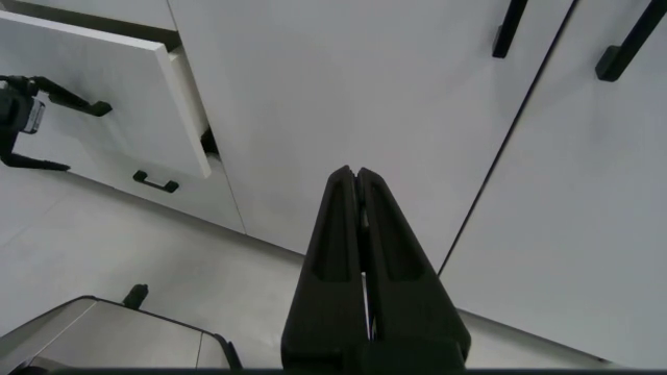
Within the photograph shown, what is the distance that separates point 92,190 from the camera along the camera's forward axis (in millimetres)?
951

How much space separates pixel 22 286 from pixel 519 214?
1.019 meters

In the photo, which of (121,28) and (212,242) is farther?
(212,242)

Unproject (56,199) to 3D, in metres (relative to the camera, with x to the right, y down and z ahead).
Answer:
(-0.763, 0.028, 0.928)

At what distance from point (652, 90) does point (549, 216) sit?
175 millimetres

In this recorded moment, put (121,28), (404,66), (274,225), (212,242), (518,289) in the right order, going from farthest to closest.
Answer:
(212,242)
(274,225)
(518,289)
(121,28)
(404,66)

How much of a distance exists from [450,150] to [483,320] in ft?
1.682

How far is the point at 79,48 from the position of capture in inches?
17.20

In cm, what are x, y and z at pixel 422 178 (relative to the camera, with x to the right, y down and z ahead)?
(11.6, -1.3, 43.7)

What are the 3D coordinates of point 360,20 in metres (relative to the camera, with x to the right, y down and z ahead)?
(0.025, -0.156, 0.310)

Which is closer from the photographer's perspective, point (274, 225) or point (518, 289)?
point (518, 289)

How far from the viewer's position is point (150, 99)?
46.5 centimetres

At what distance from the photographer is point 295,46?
0.353 metres

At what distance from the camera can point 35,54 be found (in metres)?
0.486

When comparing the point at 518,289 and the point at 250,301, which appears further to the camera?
the point at 250,301

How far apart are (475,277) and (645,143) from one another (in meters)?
0.324

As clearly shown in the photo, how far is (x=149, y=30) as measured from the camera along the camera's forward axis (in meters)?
0.405

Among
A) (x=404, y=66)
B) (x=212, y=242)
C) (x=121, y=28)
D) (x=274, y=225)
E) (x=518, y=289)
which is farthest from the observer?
(x=212, y=242)

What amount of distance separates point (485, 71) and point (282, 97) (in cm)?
22.7

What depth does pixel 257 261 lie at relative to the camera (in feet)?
2.665

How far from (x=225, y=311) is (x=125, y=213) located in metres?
0.415

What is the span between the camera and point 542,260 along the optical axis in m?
0.465

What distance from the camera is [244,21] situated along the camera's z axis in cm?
35.1
